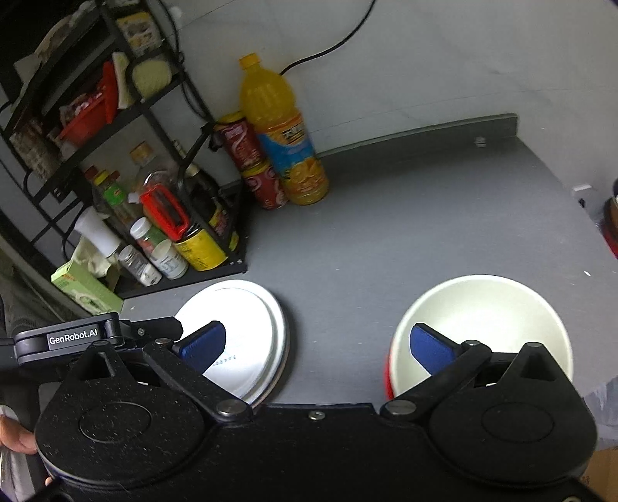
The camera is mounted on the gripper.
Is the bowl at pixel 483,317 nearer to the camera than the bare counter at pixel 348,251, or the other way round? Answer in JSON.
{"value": "bowl"}
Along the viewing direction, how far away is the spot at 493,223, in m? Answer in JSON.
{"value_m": 0.347}
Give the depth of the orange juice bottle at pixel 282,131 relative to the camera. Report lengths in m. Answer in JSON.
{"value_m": 0.394}
